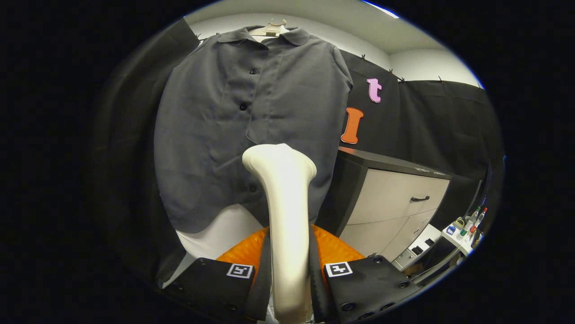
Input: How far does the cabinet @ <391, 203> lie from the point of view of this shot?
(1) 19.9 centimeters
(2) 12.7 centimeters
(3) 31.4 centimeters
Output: (3) 31.4 centimeters
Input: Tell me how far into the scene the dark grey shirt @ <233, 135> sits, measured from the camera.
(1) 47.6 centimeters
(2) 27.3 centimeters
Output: (2) 27.3 centimeters
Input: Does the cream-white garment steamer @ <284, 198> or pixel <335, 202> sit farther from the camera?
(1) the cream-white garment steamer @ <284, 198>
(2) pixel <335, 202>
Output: (2) pixel <335, 202>
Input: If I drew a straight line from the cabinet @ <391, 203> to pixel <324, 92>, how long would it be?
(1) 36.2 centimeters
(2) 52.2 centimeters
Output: (1) 36.2 centimeters
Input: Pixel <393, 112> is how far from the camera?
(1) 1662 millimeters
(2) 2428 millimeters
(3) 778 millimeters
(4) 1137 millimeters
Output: (4) 1137 millimeters
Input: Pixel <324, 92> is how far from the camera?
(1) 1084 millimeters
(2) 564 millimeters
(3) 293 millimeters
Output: (3) 293 millimeters
